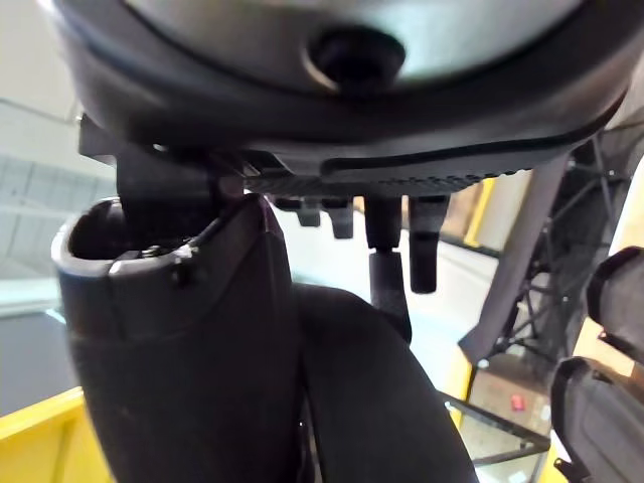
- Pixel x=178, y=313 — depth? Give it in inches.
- That's 2.0 inches.
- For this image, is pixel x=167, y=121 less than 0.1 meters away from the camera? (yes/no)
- yes
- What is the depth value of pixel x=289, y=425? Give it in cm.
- Around 6.4 centimeters.
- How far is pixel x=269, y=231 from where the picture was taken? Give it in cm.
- 6.9 centimeters or so.
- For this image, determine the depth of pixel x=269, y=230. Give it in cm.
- I'd estimate 6.9 centimeters.
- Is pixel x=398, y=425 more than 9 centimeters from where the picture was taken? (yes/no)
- no
